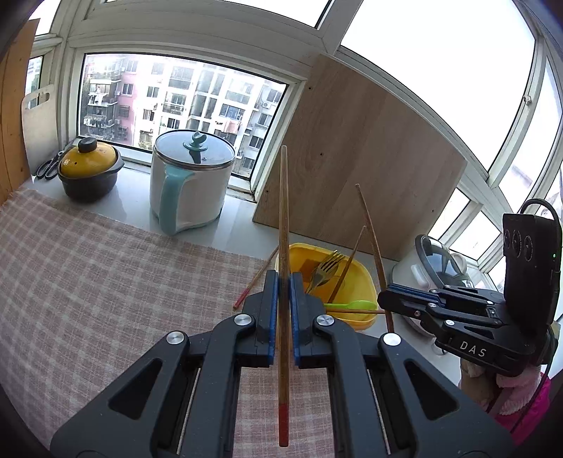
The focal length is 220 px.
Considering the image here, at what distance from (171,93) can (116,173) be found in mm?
244

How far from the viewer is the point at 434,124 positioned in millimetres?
486

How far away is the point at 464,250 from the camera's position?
89.3 cm

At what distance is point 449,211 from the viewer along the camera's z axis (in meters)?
0.754

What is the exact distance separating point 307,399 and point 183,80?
0.702m

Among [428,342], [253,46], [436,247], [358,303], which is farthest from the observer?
[436,247]

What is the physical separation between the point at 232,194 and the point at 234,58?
1.143 feet

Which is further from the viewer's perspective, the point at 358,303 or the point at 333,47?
the point at 333,47

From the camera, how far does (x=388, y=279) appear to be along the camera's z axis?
55.1cm

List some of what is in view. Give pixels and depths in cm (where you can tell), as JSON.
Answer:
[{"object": "yellow tub", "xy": [359, 281], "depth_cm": 30.6}, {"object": "red-tipped wooden chopstick", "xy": [283, 211]}, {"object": "checked cloth", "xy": [105, 268], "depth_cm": 26.6}]

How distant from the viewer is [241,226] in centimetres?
48.8

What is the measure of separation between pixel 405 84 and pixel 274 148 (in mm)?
424

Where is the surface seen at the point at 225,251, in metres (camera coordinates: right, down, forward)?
(-0.113, 0.057, 0.416)

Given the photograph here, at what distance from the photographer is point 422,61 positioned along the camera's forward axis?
0.393 metres

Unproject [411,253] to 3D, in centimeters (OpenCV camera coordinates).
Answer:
(32.3, 7.8, 46.9)

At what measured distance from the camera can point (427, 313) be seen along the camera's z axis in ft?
0.400

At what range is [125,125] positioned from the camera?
457mm

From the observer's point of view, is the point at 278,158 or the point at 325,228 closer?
the point at 278,158
